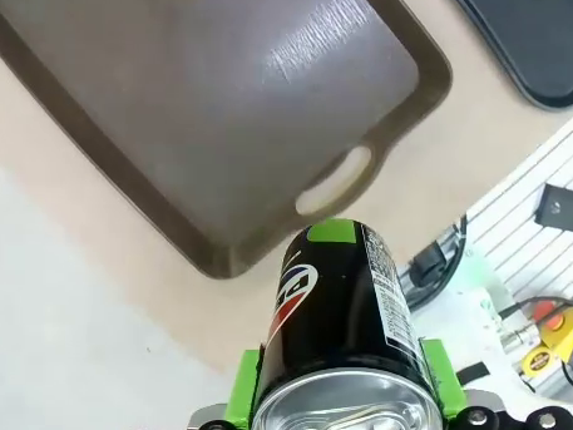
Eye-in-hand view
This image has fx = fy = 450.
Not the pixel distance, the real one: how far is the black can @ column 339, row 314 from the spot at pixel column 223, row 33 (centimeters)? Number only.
30.9
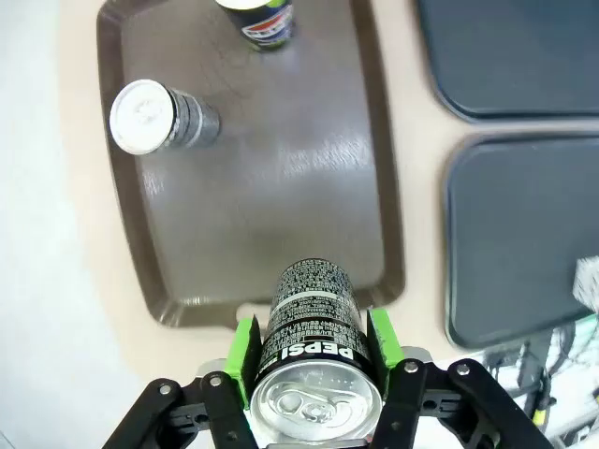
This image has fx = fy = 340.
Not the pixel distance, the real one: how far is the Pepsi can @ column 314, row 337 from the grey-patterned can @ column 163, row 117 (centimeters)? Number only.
17.6
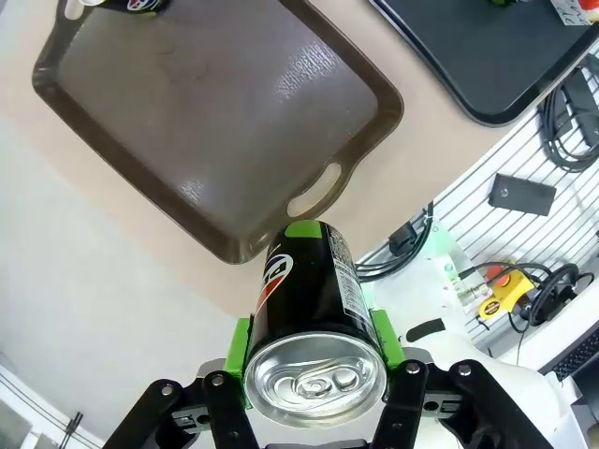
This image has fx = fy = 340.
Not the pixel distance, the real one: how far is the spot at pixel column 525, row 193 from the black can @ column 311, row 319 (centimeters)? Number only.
59.6
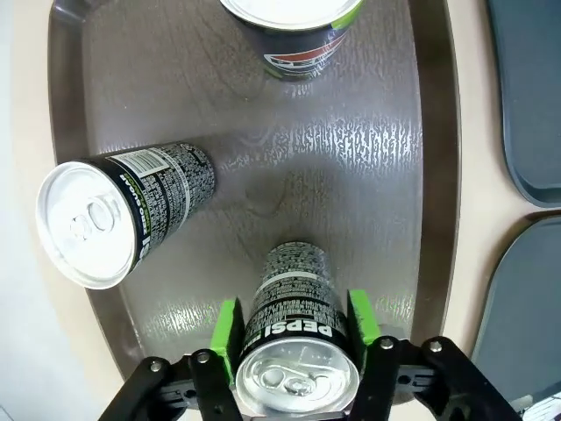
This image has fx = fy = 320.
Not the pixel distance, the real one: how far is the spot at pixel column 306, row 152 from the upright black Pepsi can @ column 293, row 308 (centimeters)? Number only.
11.6
